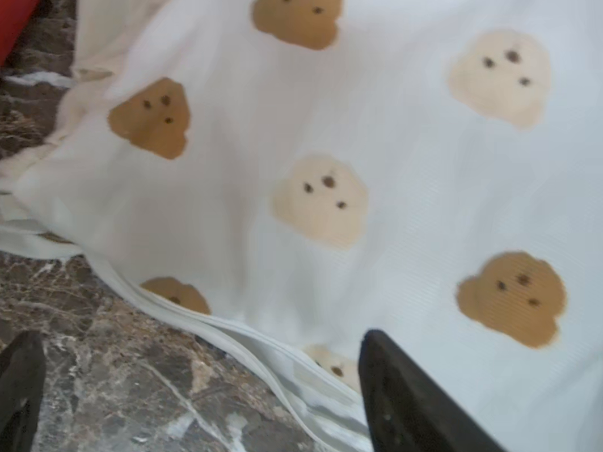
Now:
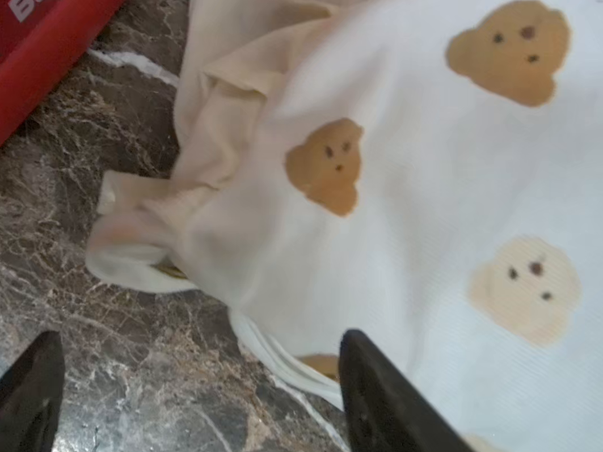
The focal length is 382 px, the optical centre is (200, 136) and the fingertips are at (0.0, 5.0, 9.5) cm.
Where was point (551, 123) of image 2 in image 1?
[333, 60]
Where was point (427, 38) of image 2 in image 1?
[233, 6]
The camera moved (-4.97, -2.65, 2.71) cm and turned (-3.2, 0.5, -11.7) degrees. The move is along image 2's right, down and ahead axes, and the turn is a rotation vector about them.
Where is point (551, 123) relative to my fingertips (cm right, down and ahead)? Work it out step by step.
In image 1: (333, 60)
Lens distortion: small
Without the rotation = (333, 60) rotated by (3.2, -0.5, 11.7) degrees = (346, 67)
Disparity in x = 346 - 551 = -205 px
Pixels from centre = 346 - 200 = 146 px
Depth = (focal length × move right - pixels from centre × move ahead) / disparity = (382 × (-4.97) - 146 × 2.71) / (-205) = (-1898.54 - 395.66) / (-205) = -2294.2 / (-205) = 11.2 cm
Right of the camera = (x - centre x) × depth / focal length = (551 - 200) × 11.2 / 382 = 10.3 cm
Down from the camera = (y - centre y) × depth / focal length = (123 - 136) × 11.2 / 382 = -0.4 cm
From the fingertips = (right, down, depth) - fingertips = (10.3, -0.4, 11.2) - (0.0, 5.0, 9.5) = (10.3, -5.4, 1.7) cm
If I closed now, would that point be between the fingertips? no
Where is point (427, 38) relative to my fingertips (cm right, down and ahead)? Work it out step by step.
In image 1: (233, 6)
Lens distortion: small
Without the rotation = (233, 6) rotated by (3.2, -0.5, 11.7) degrees = (259, -9)
Disparity in x = 259 - 427 = -168 px
Pixels from centre = 259 - 200 = 59 px
Depth = (focal length × move right - pixels from centre × move ahead) / disparity = (382 × (-4.97) - 59 × 2.71) / (-168) = (-1898.54 - 159.89) / (-168) = -2058.43 / (-168) = 12.3 cm
Right of the camera ≈ 7.3 cm
Down from the camera ≈ -2.9 cm
From the fingertips = (right, down, depth) - fingertips = (7.3, -2.9, 12.3) - (0.0, 5.0, 9.5) = (7.3, -7.9, 2.8) cm
If I closed now, would that point be between the fingertips? no
